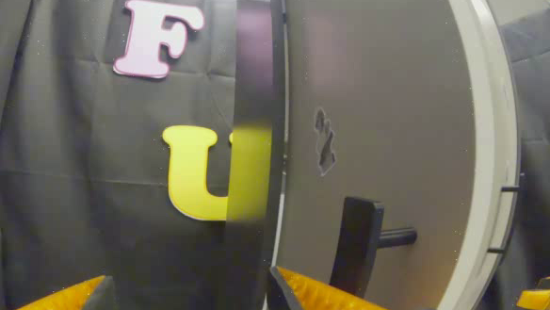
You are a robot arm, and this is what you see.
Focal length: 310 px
What's the z-distance of the spot at pixel (9, 87) from the camera in mm? A rough figure will do. Digits only. 647
What's the camera's distance to the spot at pixel (47, 184) in mm? A rough figure will do. Digits only. 700
Checking: how far is the spot at pixel (109, 40) from my camera right now in mm? A rough figure will do. Digits only. 871
i need the depth for the spot at pixel (56, 84)
Use mm. A rough figure will do. Digits only. 745
please estimate depth for the spot at pixel (187, 20)
Use mm. A rough figure will do. Digits only. 976
